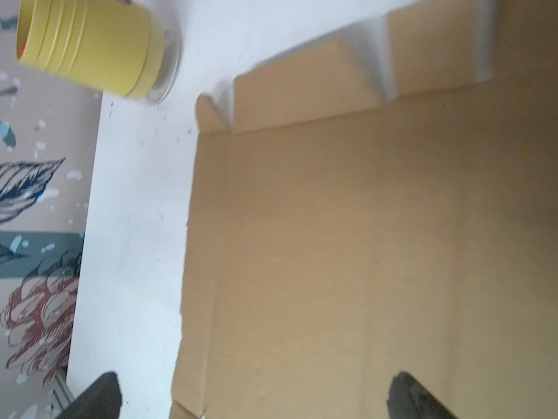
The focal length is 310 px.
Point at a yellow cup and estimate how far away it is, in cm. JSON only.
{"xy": [87, 36], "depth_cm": 32.2}
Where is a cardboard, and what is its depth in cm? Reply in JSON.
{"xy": [454, 236], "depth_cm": 17.4}
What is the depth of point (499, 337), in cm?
15.6
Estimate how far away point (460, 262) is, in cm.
17.0
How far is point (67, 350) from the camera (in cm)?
65.7
